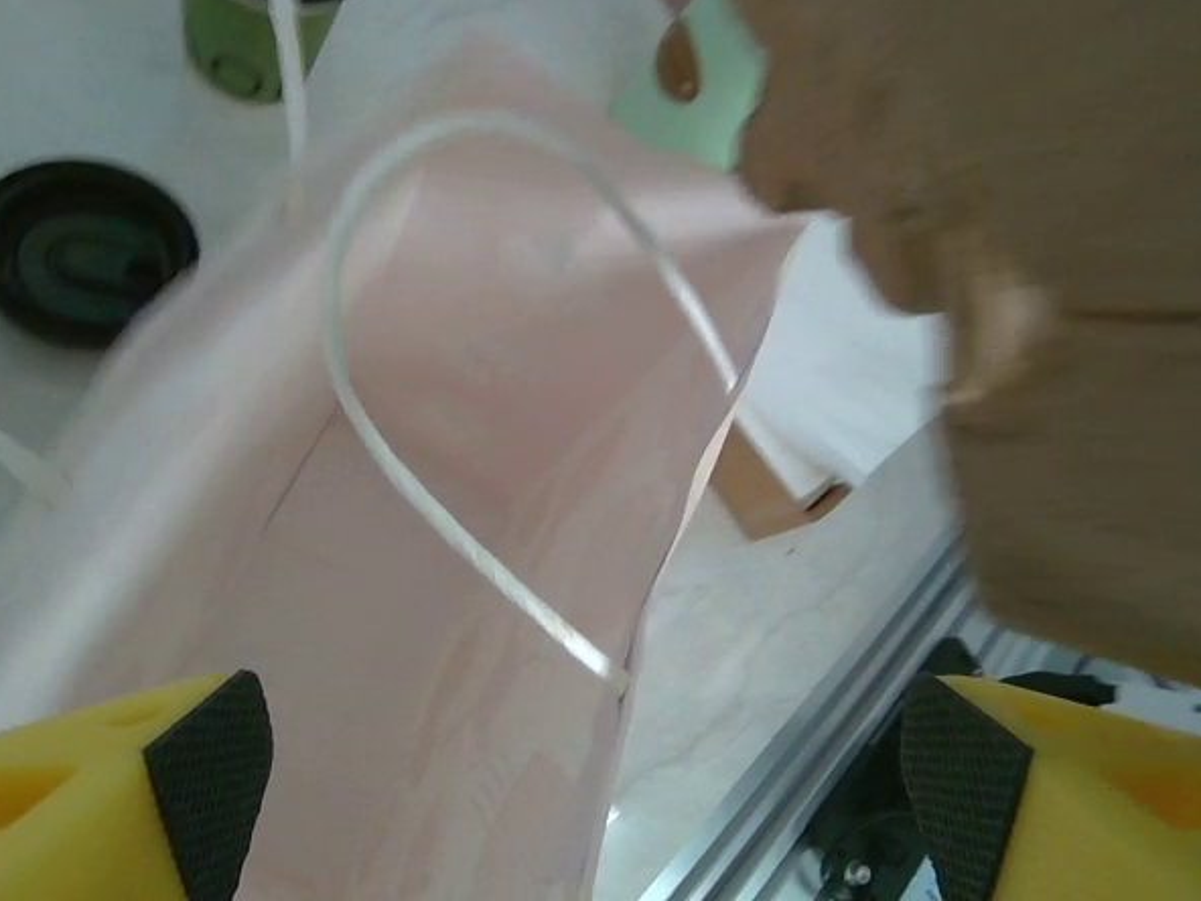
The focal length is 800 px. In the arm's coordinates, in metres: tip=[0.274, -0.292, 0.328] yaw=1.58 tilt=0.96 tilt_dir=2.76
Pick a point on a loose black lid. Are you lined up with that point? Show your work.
Loose black lid: at (80, 248)
Where the gripper would land if it went straight down: (244, 750)
Offset right in the picture ~ -0.106 m
Offset up in the picture ~ 0.217 m
Picture right, in the arm's axes = (cos(yaw), sin(yaw)) = (cos(1.58), sin(1.58)) = (-0.009, 1.000)
Picture up, in the arm's axes = (-sin(yaw), cos(yaw)) = (-1.000, -0.009)
Move = offset right * picture right + offset up * picture up = -0.106 * (-0.009, 1.000) + 0.217 * (-1.000, -0.009) = (-0.216, -0.108) m
New position = tip + move = (0.274, -0.292) + (-0.216, -0.108) = (0.058, -0.400) m
Distance to move = sqrt((-0.216)**2 + (-0.108)**2) = 0.241 m
Lined up (within 0.02 m)? 0.241 >= 0.02, so no
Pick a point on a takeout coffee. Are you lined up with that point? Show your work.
Takeout coffee: at (264, 19)
Where the gripper would land if it went straight down: (244, 750)
Offset right in the picture ~ -0.049 m (measured in the arm's xy plane; from this camera angle, the point appears right of the landing spot)
Offset up in the picture ~ 0.322 m
Picture right, in the arm's axes = (cos(yaw), sin(yaw)) = (cos(1.58), sin(1.58)) = (-0.009, 1.000)
Picture up, in the arm's axes = (-sin(yaw), cos(yaw)) = (-1.000, -0.009)
Move = offset right * picture right + offset up * picture up = -0.049 * (-0.009, 1.000) + 0.322 * (-1.000, -0.009) = (-0.322, -0.052) m
New position = tip + move = (0.274, -0.292) + (-0.322, -0.052) = (-0.048, -0.344) m
Distance to move = sqrt((-0.322)**2 + (-0.052)**2) = 0.326 m
Lined up (within 0.02 m)? 0.326 >= 0.02, so no
